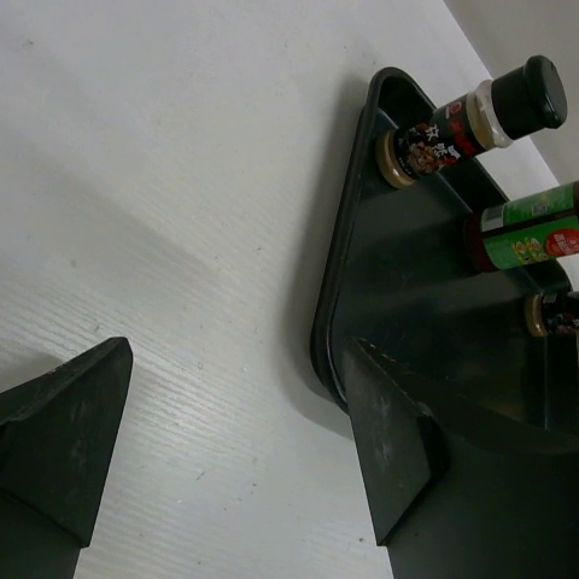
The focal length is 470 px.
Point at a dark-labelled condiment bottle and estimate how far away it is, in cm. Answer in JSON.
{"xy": [519, 103], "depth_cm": 25.2}
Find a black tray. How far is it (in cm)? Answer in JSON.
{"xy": [404, 290], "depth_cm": 31.7}
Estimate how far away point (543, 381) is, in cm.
44.3
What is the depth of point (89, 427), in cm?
11.4
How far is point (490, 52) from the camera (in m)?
0.51
